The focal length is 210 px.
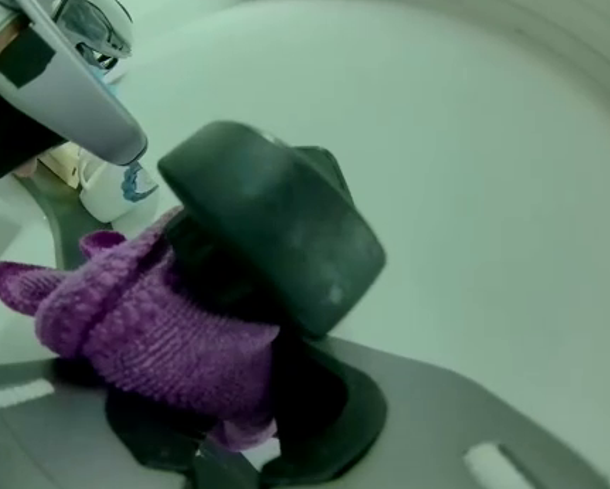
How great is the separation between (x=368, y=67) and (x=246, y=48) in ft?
1.27

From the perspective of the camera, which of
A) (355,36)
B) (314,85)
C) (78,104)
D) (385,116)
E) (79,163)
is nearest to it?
(78,104)

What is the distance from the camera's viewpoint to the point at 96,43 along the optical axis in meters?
0.34

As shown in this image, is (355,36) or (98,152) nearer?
(98,152)

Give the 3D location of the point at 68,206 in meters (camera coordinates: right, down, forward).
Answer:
(-0.264, -0.035, 0.147)

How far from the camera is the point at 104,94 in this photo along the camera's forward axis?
4.2 centimetres

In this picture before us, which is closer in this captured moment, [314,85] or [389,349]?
[389,349]

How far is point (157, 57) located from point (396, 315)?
46.29 inches

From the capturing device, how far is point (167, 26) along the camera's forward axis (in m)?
0.91

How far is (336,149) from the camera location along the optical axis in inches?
10.45

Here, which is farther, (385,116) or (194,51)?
(194,51)

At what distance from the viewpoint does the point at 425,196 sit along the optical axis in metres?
0.23

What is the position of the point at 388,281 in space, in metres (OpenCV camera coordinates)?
(0.076, 0.034, 0.197)

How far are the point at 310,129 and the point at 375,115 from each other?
0.346 ft

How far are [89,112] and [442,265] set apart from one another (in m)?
0.27

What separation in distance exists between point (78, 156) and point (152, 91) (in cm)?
42.5

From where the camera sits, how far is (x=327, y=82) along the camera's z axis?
342 mm

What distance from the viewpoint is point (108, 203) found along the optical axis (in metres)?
0.19

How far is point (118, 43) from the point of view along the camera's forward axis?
42.1 cm

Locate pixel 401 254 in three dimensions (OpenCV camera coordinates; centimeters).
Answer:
(9.2, 1.1, 20.6)

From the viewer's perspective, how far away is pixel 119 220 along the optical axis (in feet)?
0.76

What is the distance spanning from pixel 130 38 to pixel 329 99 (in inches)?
39.05

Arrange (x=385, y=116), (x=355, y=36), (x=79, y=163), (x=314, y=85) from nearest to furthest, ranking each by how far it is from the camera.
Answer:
(x=79, y=163) < (x=385, y=116) < (x=314, y=85) < (x=355, y=36)
